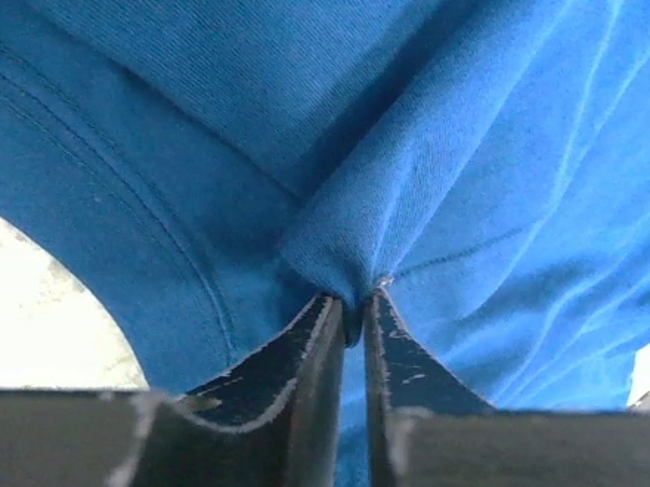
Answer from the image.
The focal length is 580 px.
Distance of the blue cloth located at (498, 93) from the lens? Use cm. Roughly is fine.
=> 14 centimetres
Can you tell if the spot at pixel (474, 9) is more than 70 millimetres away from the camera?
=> yes
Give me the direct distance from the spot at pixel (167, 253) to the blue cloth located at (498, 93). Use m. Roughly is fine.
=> 0.09 metres
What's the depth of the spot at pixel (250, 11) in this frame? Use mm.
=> 115 millimetres
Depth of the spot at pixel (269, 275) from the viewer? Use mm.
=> 158 millimetres
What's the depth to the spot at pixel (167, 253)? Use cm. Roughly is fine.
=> 14 centimetres
